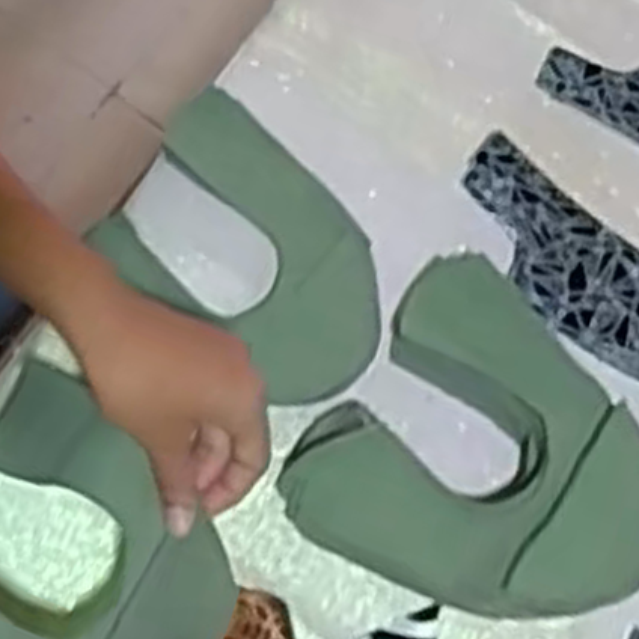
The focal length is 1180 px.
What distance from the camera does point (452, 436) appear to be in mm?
665

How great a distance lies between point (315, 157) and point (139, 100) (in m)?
0.790

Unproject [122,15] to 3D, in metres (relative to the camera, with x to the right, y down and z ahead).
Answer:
(-0.247, -0.382, 1.444)

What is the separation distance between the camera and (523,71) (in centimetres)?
71.9

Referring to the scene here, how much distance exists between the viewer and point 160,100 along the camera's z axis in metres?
1.438

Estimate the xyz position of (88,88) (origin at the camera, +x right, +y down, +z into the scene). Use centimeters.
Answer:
(-28.6, -28.5, 142.7)

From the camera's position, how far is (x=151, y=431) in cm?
51.0

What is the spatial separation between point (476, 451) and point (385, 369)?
0.212ft

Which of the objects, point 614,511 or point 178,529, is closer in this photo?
point 178,529

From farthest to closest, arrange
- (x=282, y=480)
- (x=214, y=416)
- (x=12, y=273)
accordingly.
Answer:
(x=282, y=480) → (x=214, y=416) → (x=12, y=273)

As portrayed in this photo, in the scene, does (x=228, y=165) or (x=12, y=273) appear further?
(x=228, y=165)

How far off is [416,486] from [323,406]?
0.067 meters

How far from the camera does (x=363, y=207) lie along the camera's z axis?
2.273 ft

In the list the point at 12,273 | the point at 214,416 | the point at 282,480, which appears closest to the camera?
the point at 12,273

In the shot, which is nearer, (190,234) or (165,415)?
(165,415)

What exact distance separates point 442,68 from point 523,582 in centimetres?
29.2

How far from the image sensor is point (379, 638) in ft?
2.124

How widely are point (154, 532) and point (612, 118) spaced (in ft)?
1.220

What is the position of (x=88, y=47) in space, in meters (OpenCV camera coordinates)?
(-0.288, -0.338, 1.429)

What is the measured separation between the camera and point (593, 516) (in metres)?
0.636

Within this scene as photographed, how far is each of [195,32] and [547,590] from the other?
3.330 ft

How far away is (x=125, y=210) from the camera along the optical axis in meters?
0.654

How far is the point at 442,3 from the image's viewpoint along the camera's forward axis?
718 millimetres
